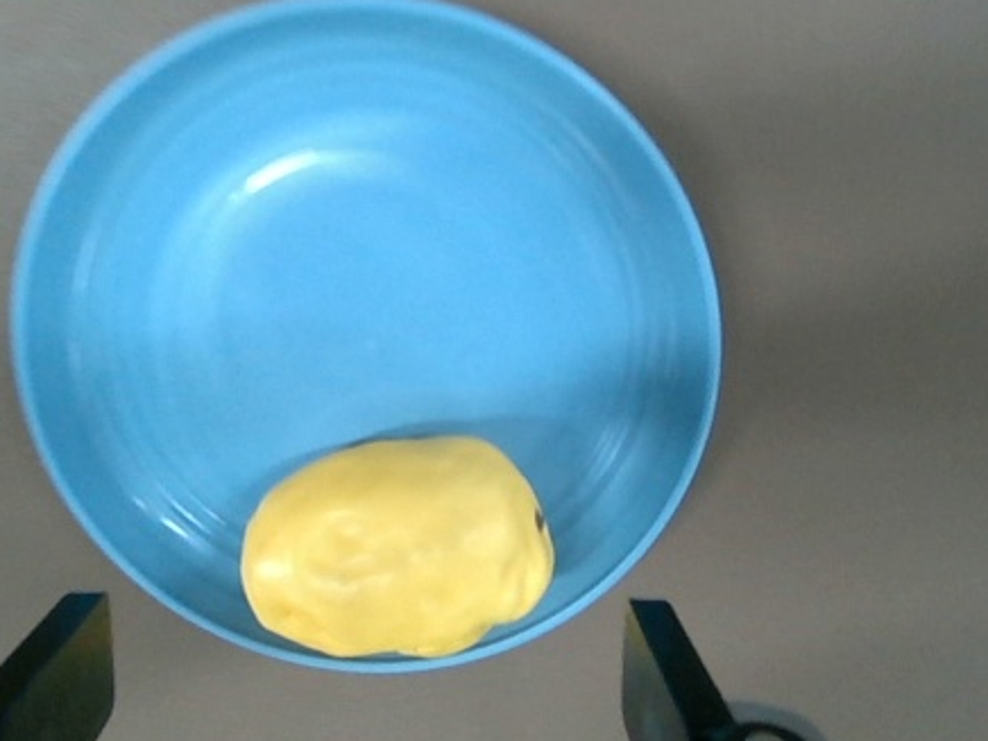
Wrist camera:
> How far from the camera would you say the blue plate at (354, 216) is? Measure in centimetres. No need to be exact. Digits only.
26
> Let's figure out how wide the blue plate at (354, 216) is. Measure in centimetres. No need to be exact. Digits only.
20
